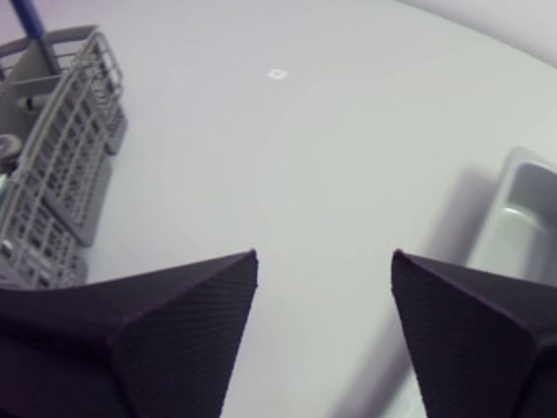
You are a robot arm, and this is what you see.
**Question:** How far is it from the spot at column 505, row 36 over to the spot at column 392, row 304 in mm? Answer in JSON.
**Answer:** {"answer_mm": 455}

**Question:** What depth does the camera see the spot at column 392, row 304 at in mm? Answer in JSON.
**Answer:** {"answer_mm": 261}

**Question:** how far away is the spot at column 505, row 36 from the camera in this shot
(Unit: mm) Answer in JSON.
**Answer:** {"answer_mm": 442}

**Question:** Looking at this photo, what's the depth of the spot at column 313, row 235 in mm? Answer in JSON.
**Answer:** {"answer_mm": 294}

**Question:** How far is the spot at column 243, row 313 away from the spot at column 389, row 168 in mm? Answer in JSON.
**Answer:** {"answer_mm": 257}

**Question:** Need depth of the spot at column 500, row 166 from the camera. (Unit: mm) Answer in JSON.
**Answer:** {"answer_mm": 320}

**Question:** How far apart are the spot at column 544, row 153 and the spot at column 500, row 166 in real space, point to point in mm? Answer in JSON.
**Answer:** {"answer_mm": 70}

